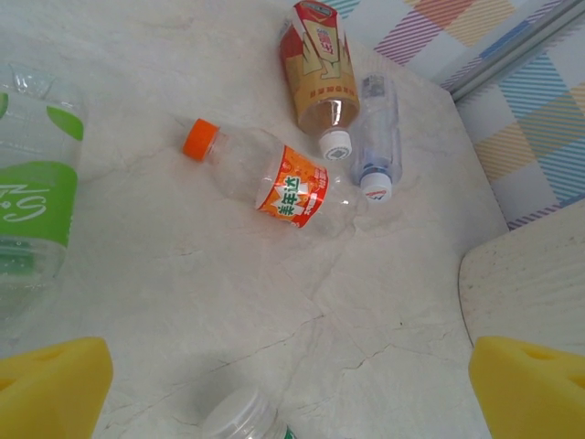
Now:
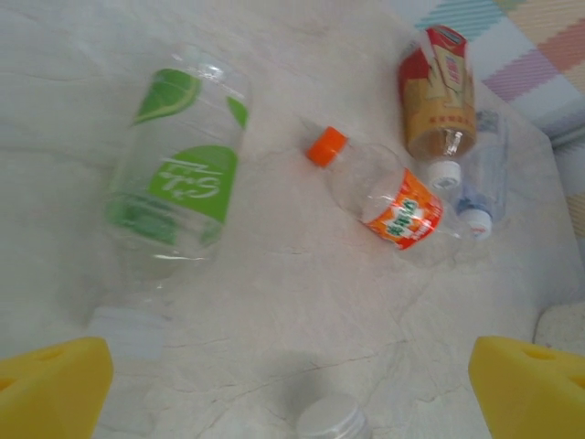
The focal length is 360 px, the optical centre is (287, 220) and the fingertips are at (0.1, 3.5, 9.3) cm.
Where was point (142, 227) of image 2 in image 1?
out of view
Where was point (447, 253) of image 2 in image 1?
[345, 221]
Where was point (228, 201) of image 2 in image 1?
[70, 217]
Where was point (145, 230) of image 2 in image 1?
out of view
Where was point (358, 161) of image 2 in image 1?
[235, 148]
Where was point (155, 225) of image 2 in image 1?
out of view
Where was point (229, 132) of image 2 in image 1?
[56, 144]
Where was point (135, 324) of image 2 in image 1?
out of view
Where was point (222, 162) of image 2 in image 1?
[48, 178]
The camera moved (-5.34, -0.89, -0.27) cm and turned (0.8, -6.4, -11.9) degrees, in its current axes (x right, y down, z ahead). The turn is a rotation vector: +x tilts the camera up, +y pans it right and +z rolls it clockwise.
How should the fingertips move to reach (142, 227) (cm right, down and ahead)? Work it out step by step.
In image 1: out of view, so can't triangulate
Depth ~ 15.2 cm
Right of the camera = (x - centre x) * depth / focal length = (142 - 287) * 15.2 / 360 = -6.1 cm
Down from the camera = (y - centre y) * depth / focal length = (227 - 220) * 15.2 / 360 = 0.3 cm
From the fingertips = (right, down, depth) - fingertips = (-6.1, 0.3, 15.2) - (0.1, 3.5, 9.3) = (-6.2, -3.2, 5.9) cm
Would the fingertips close on that exact spot? no
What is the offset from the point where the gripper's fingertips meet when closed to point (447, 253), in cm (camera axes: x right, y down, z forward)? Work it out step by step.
In image 1: (345, 221)
Lens distortion: small
With the camera's turn undone = (345, 221) rotated by (-0.8, 6.4, 11.9) degrees = (385, 243)
Parallax in x = 385 - 447 = -62 px
Pixels from centre = 385 - 287 = 98 px
Depth = (focal length * move right - pixels from centre * move ahead) / parallax = (360 * (-5.34) - 98 * (-0.27)) / (-62) = (-1922.4 - (-26.46)) / (-62) = -1895.94 / (-62) = 30.6 cm
Right of the camera = (x - centre x) * depth / focal length = (447 - 287) * 30.6 / 360 = 13.6 cm
Down from the camera = (y - centre y) * depth / focal length = (253 - 220) * 30.6 / 360 = 2.8 cm
From the fingertips = (right, down, depth) - fingertips = (13.6, 2.8, 30.6) - (0.1, 3.5, 9.3) = (13.5, -0.7, 21.3) cm
Would the fingertips close on that exact spot? no
